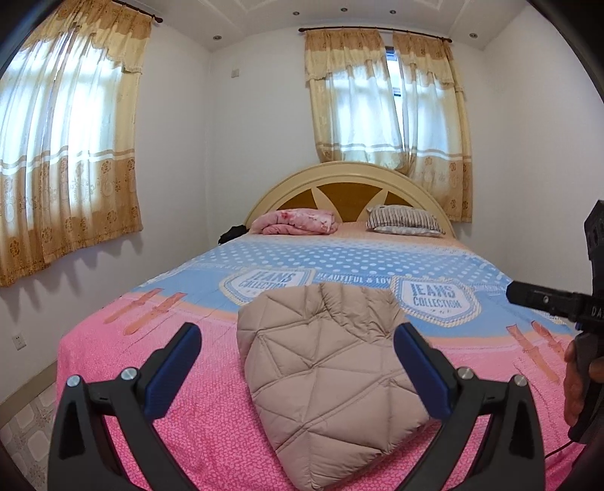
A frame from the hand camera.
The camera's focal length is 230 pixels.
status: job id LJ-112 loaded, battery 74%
What is the distance between the camera and the bedspread at column 202, row 394, in meters? No need to be exact.

0.3

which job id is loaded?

The loaded job id is LJ-112.

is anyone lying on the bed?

no, nobody's on it

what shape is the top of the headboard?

The top of the headboard is a rounded arch.

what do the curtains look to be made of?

fabric, partly sheer

Give the depth of point column 154, row 305 relative to the camera. (in meters) No need to be exact.

0.6

So is point column 407, row 172 further from the camera than 4 m, would you say?

No.

Estimate the camera's range to point column 388, row 194. (in meters) No need to be exact.

1.8

